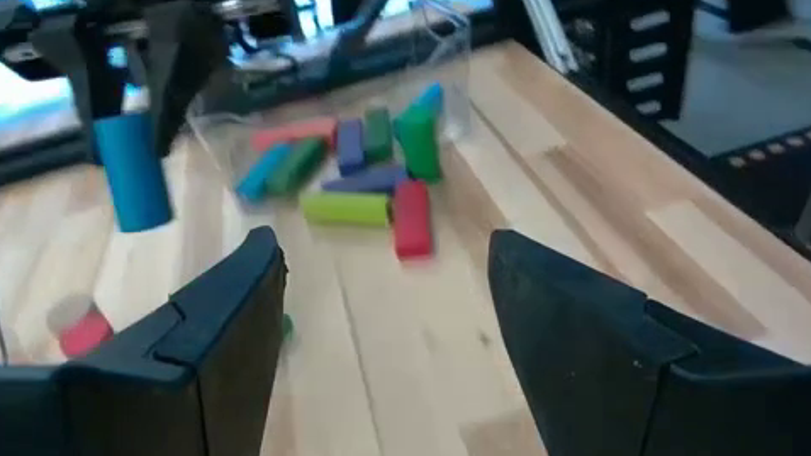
The green cylinder at 328,207 doesn't move, so does the blue cylinder at 139,202 have to travel farther from the camera or closer to the camera to get to it?
farther

Camera stays still; the blue cylinder at 139,202 moves. Right or left to be horizontally centred?
right

Horizontally, does moving the gripper right lead away from the green cylinder at 328,207?
yes

